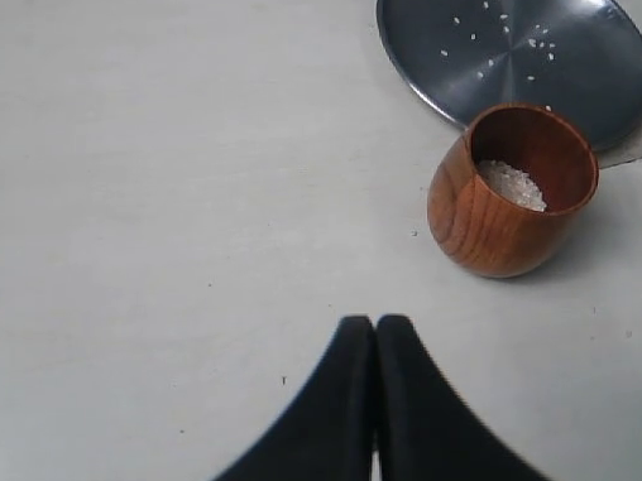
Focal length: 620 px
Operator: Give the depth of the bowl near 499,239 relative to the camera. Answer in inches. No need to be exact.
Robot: I'd say 12in.
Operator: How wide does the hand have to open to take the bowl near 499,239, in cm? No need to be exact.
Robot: It's about 7cm across.
